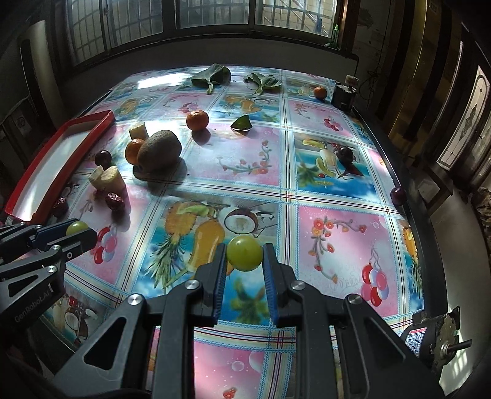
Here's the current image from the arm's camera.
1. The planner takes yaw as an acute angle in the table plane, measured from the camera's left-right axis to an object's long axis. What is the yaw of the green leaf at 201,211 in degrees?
2
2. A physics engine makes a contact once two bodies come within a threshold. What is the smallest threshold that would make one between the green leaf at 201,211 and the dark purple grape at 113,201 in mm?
63
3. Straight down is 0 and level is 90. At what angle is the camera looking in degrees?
38
